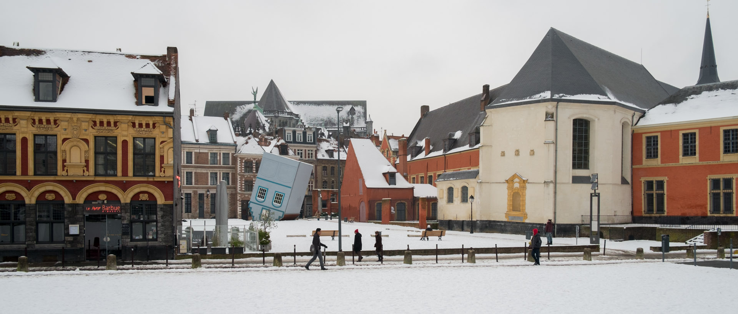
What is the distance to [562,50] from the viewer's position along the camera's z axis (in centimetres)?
4184

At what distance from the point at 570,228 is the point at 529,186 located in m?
3.94

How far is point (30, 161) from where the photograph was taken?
79.1 feet

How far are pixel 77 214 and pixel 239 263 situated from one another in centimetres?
760

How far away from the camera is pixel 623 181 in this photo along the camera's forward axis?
39469 millimetres

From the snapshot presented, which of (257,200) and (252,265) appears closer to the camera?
(252,265)

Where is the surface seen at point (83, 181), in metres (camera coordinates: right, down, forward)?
(-12.57, 1.10, 24.58)

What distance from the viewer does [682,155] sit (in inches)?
1467

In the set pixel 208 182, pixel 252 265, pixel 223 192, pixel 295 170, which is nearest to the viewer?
pixel 252 265

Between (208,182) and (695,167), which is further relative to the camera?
(208,182)

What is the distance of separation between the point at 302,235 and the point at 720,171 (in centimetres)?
2719

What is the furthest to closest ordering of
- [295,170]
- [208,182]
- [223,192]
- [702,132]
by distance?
[208,182], [295,170], [702,132], [223,192]

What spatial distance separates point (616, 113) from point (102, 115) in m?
32.6

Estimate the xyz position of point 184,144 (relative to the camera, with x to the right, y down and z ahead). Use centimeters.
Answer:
(-2207, -147, 6656)

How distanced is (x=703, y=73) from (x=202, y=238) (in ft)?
152

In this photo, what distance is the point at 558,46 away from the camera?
138ft

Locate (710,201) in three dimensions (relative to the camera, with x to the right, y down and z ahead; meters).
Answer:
(21.94, 2.86, 35.75)

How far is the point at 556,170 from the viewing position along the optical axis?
1506 inches

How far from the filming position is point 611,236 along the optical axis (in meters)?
35.2

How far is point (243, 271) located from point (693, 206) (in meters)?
30.4

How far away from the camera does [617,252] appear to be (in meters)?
28.4

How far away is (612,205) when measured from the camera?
38.8m

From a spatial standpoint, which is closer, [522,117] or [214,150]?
[522,117]
